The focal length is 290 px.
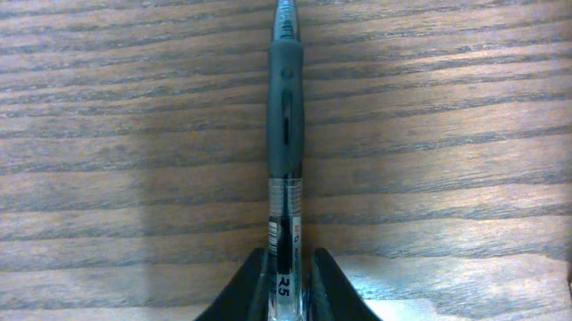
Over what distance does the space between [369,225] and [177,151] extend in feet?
0.226

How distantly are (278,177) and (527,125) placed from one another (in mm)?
89

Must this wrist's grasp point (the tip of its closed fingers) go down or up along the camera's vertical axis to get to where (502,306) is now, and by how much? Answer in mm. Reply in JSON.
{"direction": "down", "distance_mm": 18}

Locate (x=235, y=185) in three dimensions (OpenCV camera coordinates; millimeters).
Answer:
(-18, 8, 96)

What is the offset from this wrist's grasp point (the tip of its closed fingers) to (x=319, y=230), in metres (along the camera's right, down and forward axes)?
(0.012, -0.010, 0.003)

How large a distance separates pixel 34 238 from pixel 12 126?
0.037 metres

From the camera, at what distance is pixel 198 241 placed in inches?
3.80

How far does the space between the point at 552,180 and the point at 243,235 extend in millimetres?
110

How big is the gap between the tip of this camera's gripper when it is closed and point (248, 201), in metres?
0.024

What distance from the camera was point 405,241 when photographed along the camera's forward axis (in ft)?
0.327

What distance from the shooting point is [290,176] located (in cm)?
8.7

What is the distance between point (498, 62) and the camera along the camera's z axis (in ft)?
0.324

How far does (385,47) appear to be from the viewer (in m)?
0.097

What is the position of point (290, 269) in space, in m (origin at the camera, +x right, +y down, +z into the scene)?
(0.001, 0.032, 0.086)

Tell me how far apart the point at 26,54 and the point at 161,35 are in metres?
0.043

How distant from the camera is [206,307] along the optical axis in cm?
9.8

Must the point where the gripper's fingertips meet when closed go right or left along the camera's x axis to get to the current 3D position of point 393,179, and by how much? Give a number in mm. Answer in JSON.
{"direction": "right", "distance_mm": 37}

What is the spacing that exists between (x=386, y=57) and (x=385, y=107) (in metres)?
0.017

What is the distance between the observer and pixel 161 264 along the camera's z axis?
0.096m

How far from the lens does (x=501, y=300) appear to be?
0.102m

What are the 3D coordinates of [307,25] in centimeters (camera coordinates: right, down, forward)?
(0.6, -4.5, 9.6)

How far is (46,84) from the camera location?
3.65 inches
